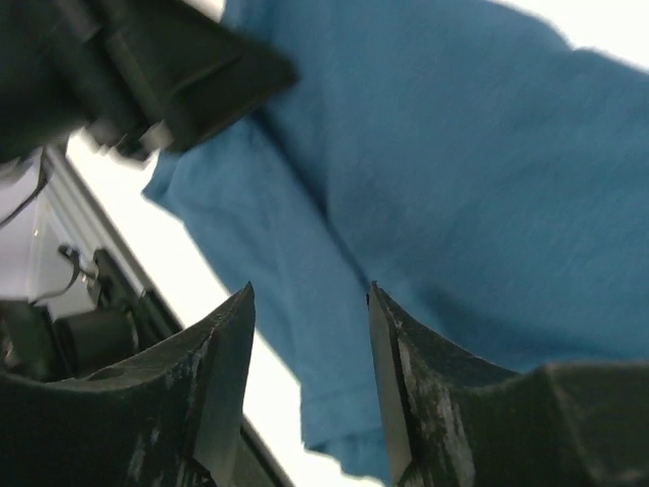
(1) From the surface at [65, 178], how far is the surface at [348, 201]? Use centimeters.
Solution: 43.6 centimeters.
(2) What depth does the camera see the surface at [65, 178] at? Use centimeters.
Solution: 48.0 centimeters.
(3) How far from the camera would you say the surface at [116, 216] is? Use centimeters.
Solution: 40.3 centimeters.
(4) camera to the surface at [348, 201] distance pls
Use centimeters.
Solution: 20.1 centimeters.
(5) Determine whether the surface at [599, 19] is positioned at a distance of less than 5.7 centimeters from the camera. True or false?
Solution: False.
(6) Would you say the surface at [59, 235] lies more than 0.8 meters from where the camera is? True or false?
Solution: False.
